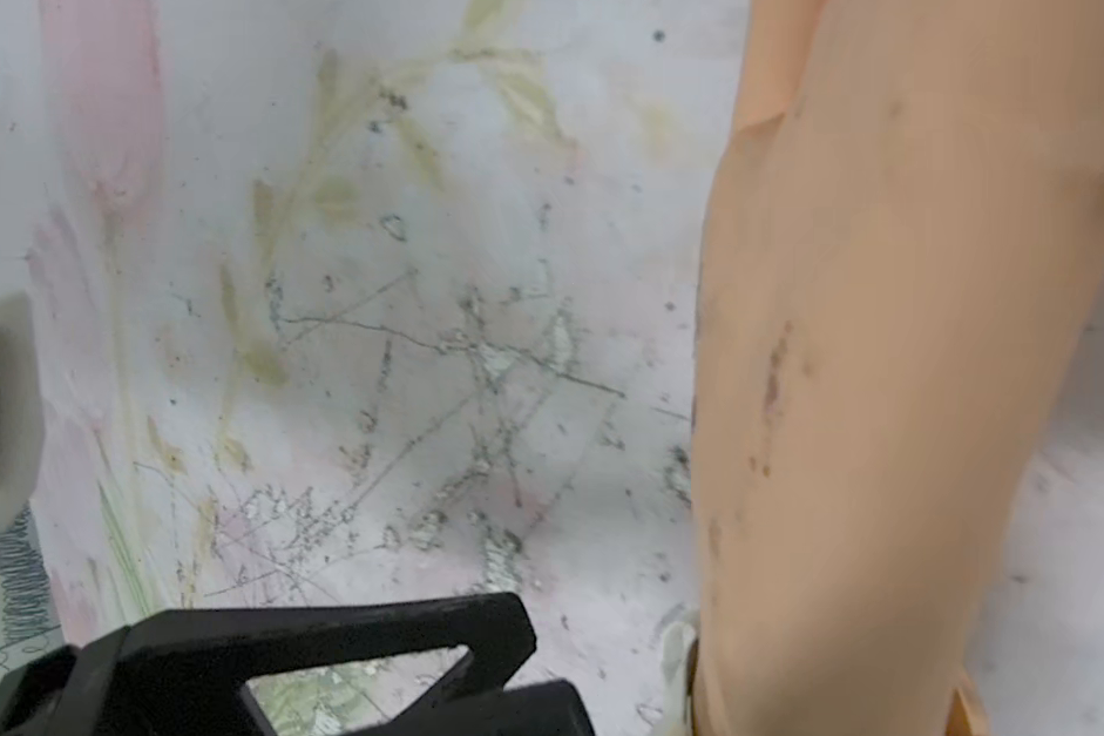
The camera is 14.1 cm above the table.
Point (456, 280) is 0.0 cm above the table.
